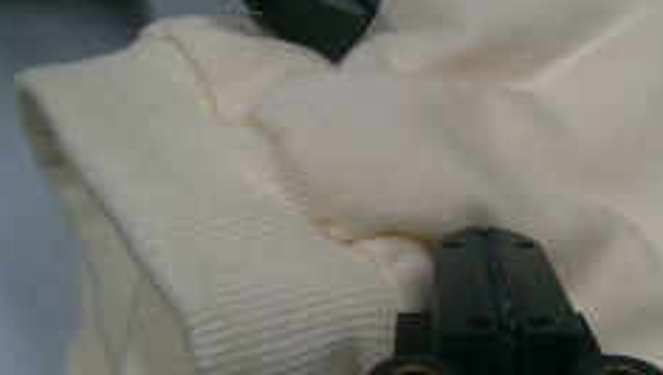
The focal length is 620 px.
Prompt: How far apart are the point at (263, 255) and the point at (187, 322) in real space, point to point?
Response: 1.2 centimeters.

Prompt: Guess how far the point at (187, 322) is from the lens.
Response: 7.5 centimeters.

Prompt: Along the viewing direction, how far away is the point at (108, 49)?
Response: 22.5 centimeters.

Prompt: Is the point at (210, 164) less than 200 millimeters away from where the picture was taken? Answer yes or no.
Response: Yes.

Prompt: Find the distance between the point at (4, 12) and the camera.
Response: 23.9 centimeters.

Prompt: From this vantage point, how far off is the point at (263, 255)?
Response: 8.0 centimeters.

